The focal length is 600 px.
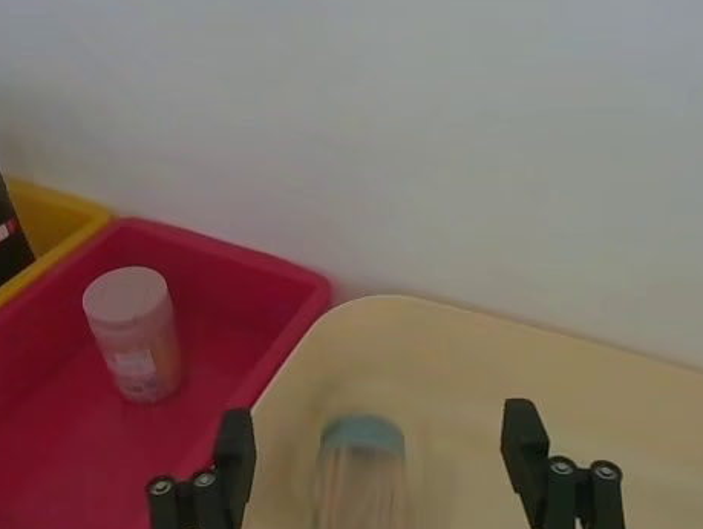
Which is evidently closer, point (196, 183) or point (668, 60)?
point (668, 60)

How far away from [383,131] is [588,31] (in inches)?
4.46

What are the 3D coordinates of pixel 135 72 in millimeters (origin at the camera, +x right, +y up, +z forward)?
(-133, 118, 375)

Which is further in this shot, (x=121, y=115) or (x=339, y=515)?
(x=121, y=115)

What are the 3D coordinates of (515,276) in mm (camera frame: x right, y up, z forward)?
(95, -7, 349)

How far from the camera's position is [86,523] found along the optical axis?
1.082ft

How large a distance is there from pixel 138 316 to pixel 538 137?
0.780ft

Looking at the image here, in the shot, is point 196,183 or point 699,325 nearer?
point 699,325

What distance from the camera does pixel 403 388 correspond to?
0.395 m

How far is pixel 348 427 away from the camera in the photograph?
0.356 m

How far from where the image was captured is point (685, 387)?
327 millimetres

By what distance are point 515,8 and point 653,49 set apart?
60 mm

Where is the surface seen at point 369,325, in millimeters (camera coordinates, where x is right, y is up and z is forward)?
(11, -38, 373)

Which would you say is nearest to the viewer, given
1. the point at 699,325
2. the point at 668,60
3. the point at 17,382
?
the point at 668,60

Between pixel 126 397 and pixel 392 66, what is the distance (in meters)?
0.264

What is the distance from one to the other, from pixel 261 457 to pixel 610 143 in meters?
0.235

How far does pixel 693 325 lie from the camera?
32.0cm

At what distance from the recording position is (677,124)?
0.266 metres

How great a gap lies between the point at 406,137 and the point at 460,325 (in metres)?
0.117

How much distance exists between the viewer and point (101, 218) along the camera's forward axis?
441 millimetres

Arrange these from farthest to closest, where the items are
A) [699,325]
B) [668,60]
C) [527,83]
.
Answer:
[699,325], [527,83], [668,60]

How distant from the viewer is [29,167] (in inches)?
18.42

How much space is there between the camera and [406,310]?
369mm
